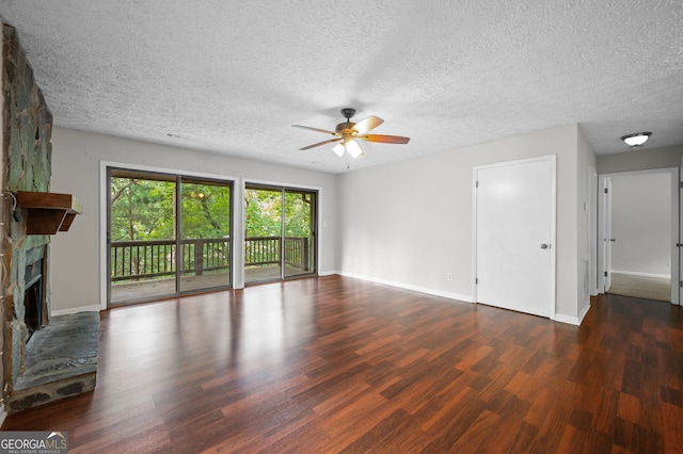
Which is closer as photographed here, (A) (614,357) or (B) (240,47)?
(B) (240,47)

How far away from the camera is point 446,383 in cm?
214

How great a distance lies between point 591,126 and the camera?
3.39 metres

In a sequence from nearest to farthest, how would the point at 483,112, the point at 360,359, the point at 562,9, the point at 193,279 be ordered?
the point at 562,9, the point at 360,359, the point at 483,112, the point at 193,279

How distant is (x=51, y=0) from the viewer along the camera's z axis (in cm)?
155

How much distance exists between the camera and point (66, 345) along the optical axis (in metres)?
2.39

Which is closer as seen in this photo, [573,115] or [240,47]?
[240,47]

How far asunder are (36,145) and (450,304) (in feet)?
16.8

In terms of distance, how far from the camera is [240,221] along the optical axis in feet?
16.9

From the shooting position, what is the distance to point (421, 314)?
3738 millimetres

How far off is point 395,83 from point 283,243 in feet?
13.8

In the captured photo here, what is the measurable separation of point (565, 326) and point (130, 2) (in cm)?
485

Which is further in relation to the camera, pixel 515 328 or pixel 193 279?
pixel 193 279

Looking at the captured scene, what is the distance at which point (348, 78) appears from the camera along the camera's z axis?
2.33m

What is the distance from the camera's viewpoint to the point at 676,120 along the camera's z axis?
125 inches

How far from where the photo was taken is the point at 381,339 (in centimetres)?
294

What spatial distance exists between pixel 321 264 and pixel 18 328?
4.93 m

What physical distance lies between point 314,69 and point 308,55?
179 millimetres

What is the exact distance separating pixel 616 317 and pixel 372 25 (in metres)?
4.62

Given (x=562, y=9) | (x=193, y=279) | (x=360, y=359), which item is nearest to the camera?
(x=562, y=9)

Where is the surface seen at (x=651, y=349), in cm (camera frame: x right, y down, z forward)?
(301, 119, 272)

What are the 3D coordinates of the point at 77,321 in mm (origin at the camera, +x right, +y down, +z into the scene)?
(-2767, 989, 2932)

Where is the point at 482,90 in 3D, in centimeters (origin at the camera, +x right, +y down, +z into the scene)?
(128, -124, 254)
